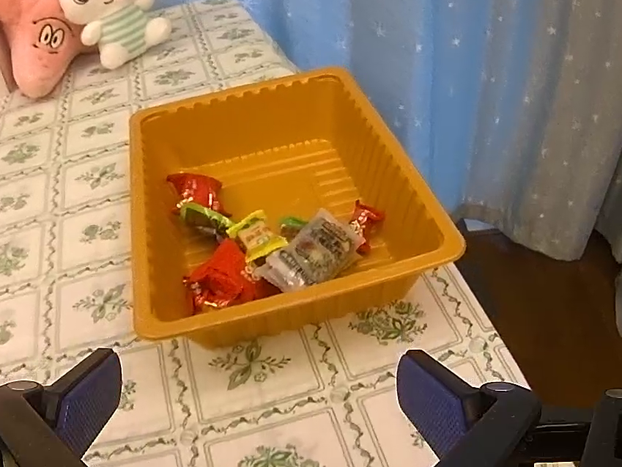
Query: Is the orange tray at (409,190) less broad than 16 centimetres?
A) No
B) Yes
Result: A)
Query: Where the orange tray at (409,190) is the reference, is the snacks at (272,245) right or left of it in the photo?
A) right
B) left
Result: B)
